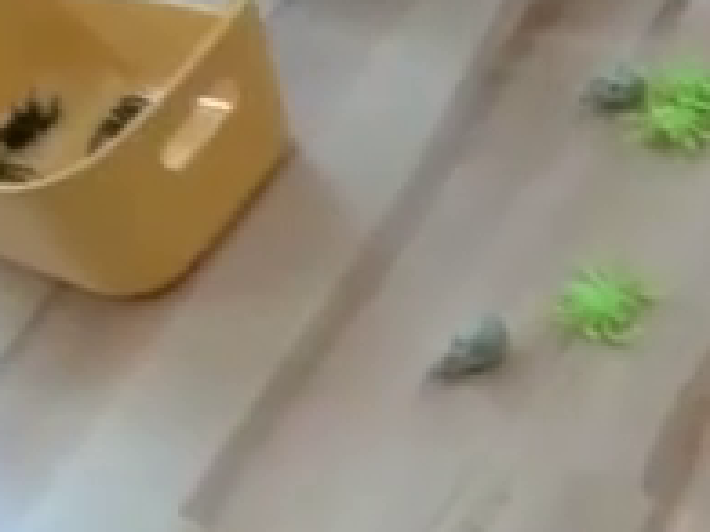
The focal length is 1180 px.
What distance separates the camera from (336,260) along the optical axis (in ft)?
1.153

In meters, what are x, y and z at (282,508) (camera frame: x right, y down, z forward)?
(-0.018, 0.062, 0.296)

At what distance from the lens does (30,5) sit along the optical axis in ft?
1.464

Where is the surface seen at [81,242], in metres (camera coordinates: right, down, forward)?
(-0.077, -0.006, 0.341)

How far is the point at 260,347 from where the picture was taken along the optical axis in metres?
0.337

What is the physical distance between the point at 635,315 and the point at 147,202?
139 millimetres

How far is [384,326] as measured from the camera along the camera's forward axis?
32.6 cm

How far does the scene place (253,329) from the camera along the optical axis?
343mm

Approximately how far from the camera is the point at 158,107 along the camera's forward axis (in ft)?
1.074

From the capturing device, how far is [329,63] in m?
0.418

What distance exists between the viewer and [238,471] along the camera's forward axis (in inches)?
12.15

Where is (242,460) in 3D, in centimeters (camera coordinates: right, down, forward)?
(-2.9, 5.2, 31.1)

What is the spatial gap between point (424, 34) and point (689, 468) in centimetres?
20.0

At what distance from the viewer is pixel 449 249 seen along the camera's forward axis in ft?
1.109
